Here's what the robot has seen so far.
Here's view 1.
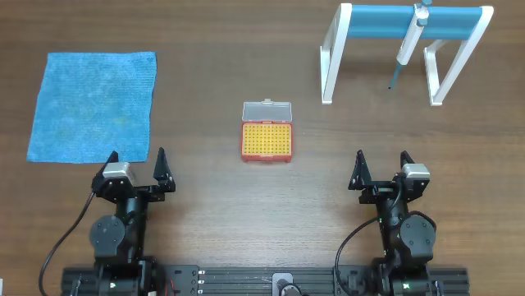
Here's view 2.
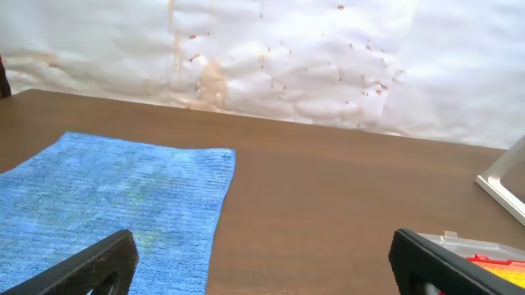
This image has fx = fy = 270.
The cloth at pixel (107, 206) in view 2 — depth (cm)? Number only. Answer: 32.9
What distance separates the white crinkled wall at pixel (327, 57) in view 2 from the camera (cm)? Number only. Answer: 56.4
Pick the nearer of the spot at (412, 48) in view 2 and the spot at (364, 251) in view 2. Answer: spot at (364, 251) in view 2
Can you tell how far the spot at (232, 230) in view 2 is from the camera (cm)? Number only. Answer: 32.2
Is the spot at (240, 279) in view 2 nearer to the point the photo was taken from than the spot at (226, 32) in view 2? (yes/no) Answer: Yes.
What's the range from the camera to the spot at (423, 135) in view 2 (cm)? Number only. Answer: 63.2
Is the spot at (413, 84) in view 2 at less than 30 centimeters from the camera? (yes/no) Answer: No.
